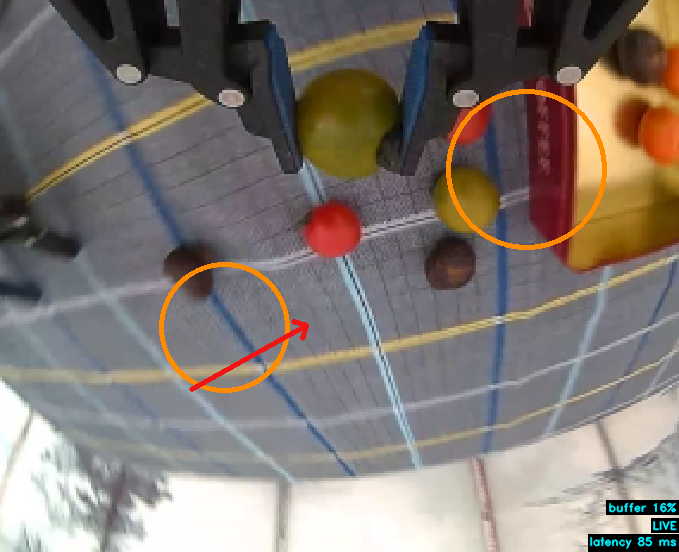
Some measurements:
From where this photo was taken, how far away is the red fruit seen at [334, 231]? About 7.3 in
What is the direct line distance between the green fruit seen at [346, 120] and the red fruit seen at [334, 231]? About 3.8 in
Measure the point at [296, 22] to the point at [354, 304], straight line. About 7.4 in
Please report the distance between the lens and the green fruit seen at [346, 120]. About 3.6 in
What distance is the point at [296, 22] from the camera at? About 5.4 in
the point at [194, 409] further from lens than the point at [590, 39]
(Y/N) Y
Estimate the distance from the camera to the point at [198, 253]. About 8.9 in
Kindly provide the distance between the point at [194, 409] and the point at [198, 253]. About 9.3 in
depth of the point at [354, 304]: About 10.0 in
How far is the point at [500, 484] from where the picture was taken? About 26.8 in
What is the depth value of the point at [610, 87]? About 5.6 in
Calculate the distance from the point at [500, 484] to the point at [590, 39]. About 36.0 in
